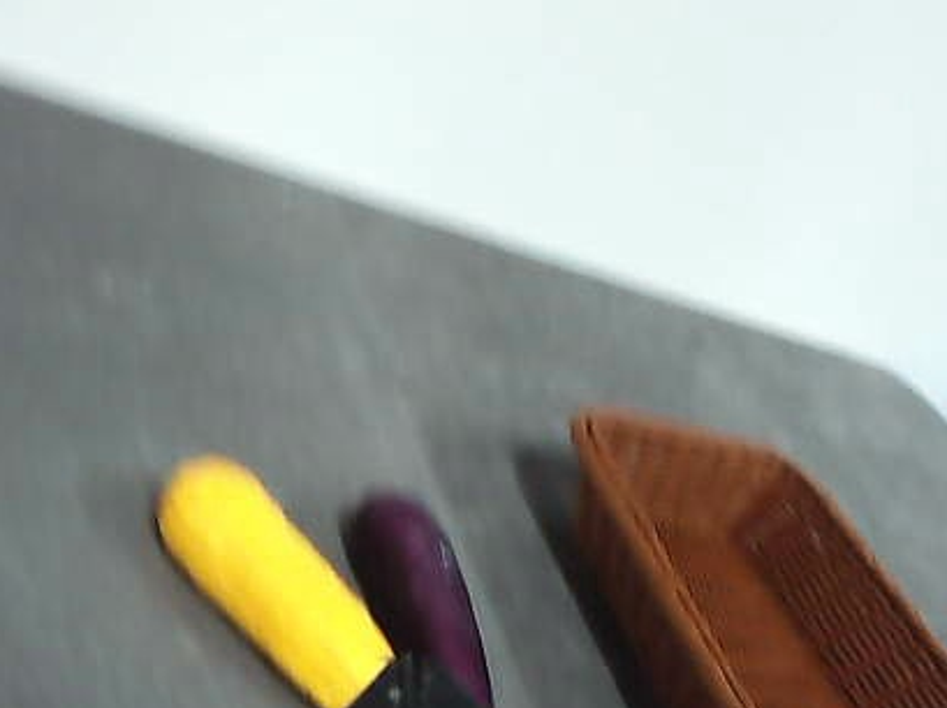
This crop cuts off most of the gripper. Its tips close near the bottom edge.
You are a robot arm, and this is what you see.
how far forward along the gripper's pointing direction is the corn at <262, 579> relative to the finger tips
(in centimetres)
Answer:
Roughly 25.1 centimetres.
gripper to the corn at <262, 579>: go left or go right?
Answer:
Left.
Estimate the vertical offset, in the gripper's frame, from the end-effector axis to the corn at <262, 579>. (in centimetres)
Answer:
10.5 centimetres down.
